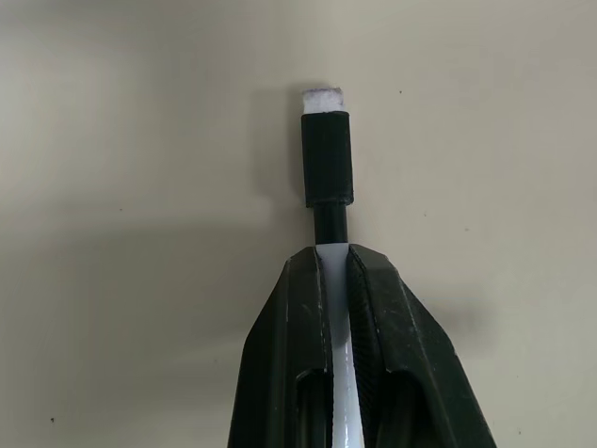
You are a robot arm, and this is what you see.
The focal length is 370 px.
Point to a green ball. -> not in frame
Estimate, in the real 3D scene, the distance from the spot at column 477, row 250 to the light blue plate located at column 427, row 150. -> not in frame
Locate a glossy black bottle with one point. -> no glossy black bottle in view
Where in the image do you see the white marker, and how far from the camera (in cm)? -> column 328, row 176, 9 centimetres
Tell me the distance from the viewpoint to the spot at column 183, row 248. -> about 10 centimetres
